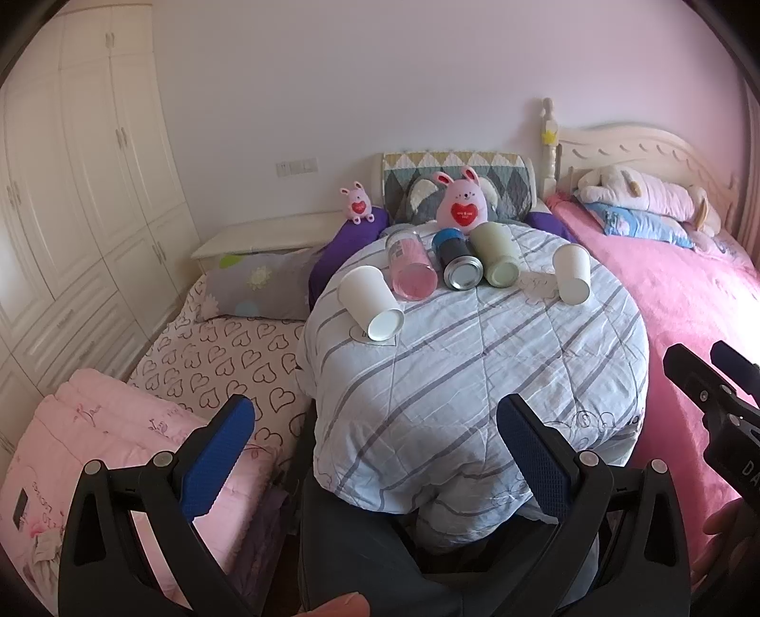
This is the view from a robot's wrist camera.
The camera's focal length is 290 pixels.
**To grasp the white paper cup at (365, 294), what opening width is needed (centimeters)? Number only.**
6.0

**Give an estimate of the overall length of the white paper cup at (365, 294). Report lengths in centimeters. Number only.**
10.4

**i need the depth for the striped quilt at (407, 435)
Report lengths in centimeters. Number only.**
29.3

